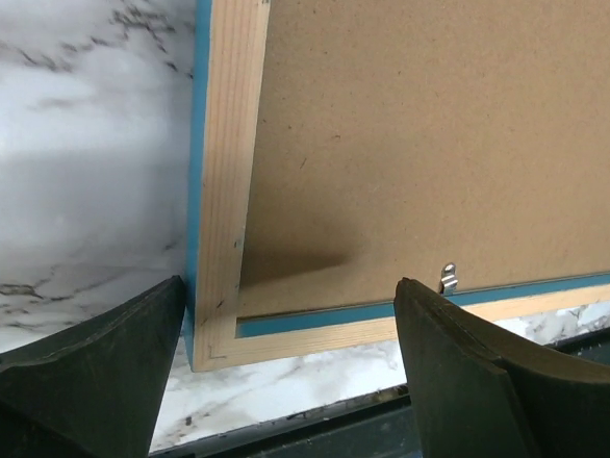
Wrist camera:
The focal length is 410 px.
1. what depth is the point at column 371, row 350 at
8.5 inches
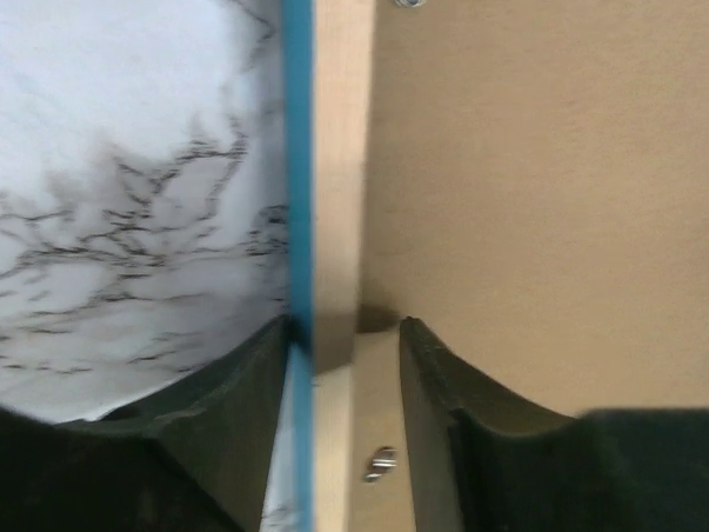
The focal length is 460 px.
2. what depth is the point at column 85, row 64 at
3.8 inches
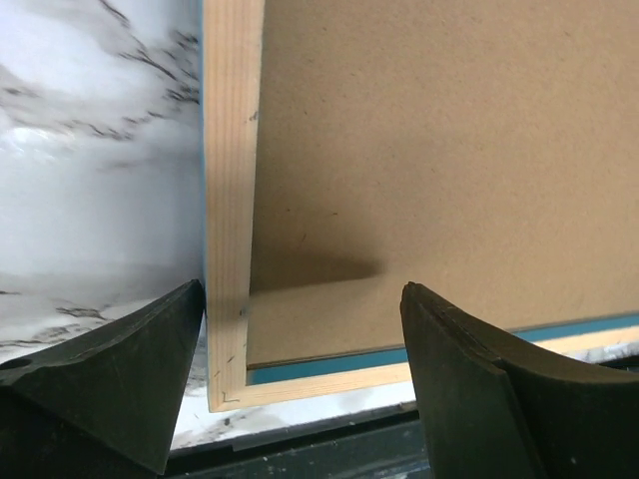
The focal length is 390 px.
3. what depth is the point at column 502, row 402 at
2.7 inches
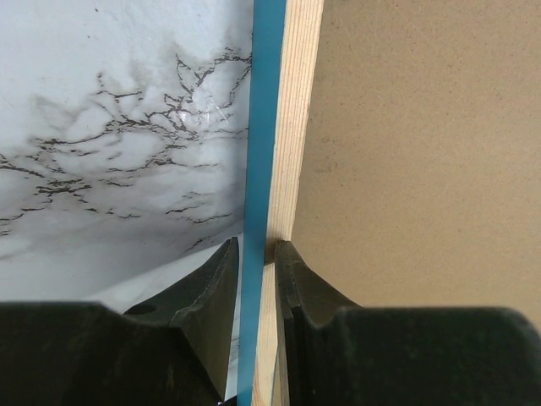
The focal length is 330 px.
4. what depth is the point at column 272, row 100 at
4.8 inches
